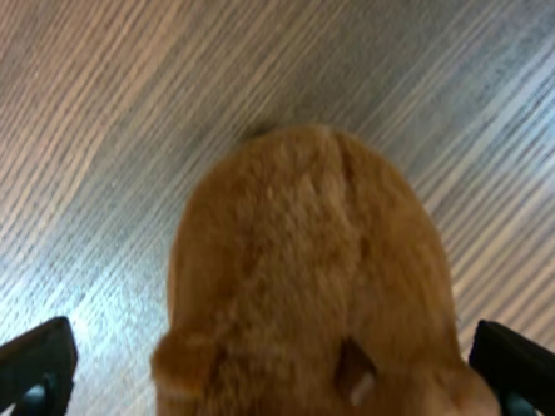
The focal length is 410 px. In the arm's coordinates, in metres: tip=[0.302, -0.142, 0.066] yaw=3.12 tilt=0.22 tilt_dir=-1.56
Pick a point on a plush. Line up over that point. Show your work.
Plush: pixel (311, 277)
Spot straight below the gripper: (276, 338)
Gap right in the image ≈ 0.008 m
Gap up in the image ≈ 0.019 m
Image right, in the arm's axes = (cos(yaw), sin(yaw)) = (cos(3.12), sin(3.12)) = (-1.000, 0.022)
Image up, in the arm's axes = (-sin(yaw), cos(yaw)) = (-0.022, -1.000)
Move = gap right · image right + gap up · image up = 0.008 · (-1.000, 0.022) + 0.019 · (-0.022, -1.000) = (-0.008, -0.019) m
Goal = tip + move = (0.302, -0.142) + (-0.008, -0.019) = (0.294, -0.161) m
Length of the move = √((-0.008)² + (-0.019)²) = 0.021 m
Lined up before moving (within 0.02 m)? 0.021 ≥ 0.02, so no
